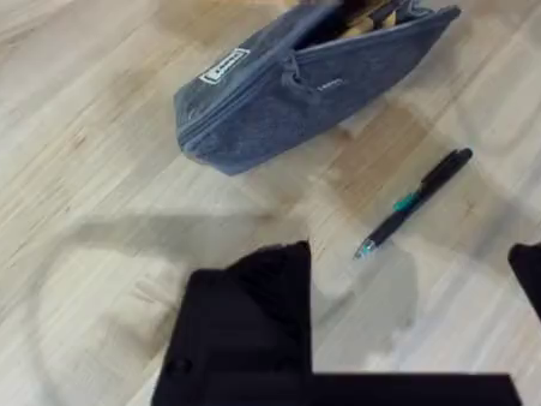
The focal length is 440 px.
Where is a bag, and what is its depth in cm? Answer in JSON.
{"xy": [300, 77], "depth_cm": 27.4}
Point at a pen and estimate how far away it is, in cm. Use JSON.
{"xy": [450, 166], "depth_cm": 39.0}
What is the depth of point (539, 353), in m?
0.398
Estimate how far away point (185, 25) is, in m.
0.352
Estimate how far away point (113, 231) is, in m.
0.322
